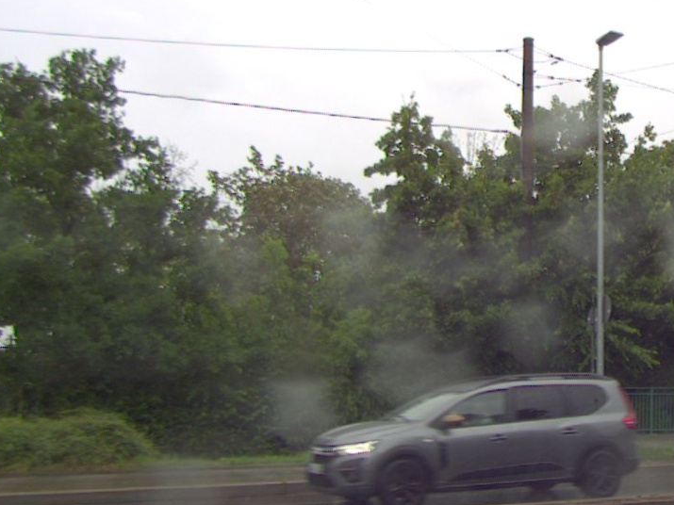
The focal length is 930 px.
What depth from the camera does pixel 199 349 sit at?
21.8 metres

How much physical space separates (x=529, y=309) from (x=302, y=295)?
9378 mm

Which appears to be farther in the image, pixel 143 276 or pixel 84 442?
pixel 143 276

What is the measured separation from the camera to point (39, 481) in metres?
14.9

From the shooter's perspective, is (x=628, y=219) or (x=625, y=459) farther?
(x=628, y=219)

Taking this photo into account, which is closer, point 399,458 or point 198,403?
point 399,458

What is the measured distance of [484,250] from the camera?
967 inches

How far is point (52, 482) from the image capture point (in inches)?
502

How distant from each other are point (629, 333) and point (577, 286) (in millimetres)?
1996

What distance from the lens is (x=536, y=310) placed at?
27711 mm

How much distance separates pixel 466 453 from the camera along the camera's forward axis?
1118 cm

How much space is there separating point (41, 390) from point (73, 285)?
2330 millimetres

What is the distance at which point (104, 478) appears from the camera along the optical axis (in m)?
15.2

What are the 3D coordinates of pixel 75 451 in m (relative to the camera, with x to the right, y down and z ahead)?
(-3.95, 2.98, 15.02)

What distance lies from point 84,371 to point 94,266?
215 inches

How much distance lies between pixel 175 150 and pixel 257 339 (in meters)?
5.17

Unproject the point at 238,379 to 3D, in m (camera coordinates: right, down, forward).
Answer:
(-2.30, 2.93, 22.84)

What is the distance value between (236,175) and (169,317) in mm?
16605

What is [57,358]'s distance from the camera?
23105mm

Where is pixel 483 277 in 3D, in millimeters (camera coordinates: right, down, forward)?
(3953, 621, 24977)

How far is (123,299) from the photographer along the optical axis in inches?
952

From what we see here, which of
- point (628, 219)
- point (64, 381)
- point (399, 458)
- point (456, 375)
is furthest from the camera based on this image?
point (628, 219)

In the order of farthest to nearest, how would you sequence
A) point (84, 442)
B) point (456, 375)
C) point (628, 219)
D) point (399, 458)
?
point (628, 219), point (456, 375), point (84, 442), point (399, 458)
